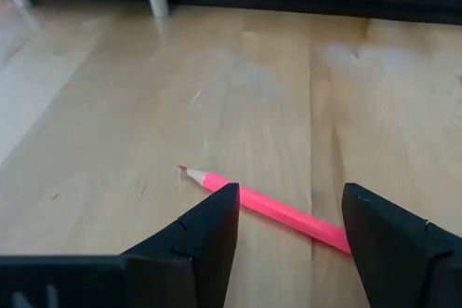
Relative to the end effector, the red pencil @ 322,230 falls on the right.
